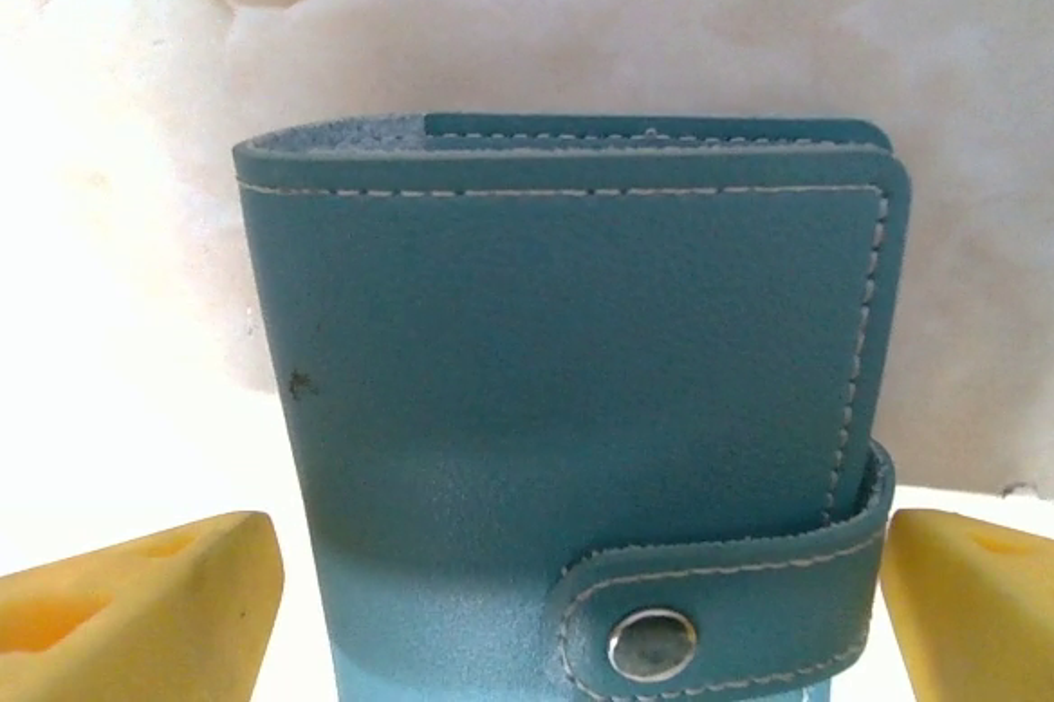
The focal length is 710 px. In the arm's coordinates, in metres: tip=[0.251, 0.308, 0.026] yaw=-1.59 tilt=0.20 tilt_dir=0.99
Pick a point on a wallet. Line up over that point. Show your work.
Wallet: at (580, 345)
Where the gripper would land: (582, 544)
Offset right in the picture: about 0.002 m
Offset up in the picture: about 0.034 m
Picture right, in the arm's axes = (cos(yaw), sin(yaw)) = (cos(-1.59), sin(-1.59)) = (-0.019, -1.000)
Picture up, in the arm's axes = (-sin(yaw), cos(yaw)) = (1.000, -0.019)
Move = offset right * picture right + offset up * picture up = 0.002 * (-0.019, -1.000) + 0.034 * (1.000, -0.019) = (0.034, -0.003) m
New position = tip + move = (0.251, 0.308) + (0.034, -0.003) = (0.285, 0.305) m
Distance to move = sqrt(0.034^2 + (-0.003)^2) = 0.034 m
Lined up before the move (within 0.02 m)? 0.034 >= 0.02, so no
